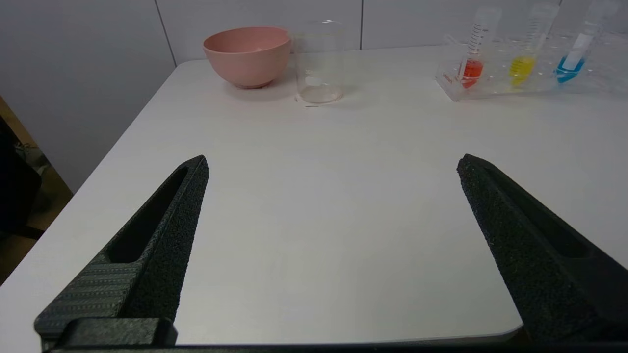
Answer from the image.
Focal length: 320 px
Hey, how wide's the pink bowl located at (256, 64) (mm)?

Around 127mm across.

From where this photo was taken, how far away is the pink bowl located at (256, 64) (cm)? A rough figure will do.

The depth is 49cm.

